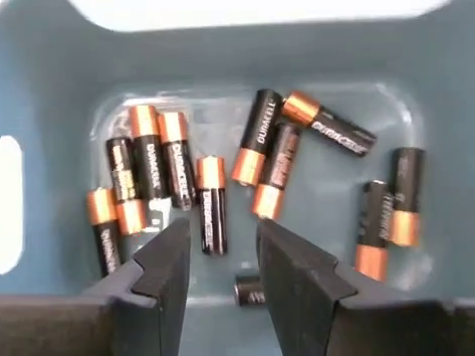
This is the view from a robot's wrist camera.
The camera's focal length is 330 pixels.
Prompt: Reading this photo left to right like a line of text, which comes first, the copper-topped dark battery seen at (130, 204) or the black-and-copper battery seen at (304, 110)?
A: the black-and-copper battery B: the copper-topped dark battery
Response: B

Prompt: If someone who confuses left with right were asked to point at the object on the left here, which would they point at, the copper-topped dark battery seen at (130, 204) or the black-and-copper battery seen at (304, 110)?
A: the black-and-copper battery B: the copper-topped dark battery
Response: A

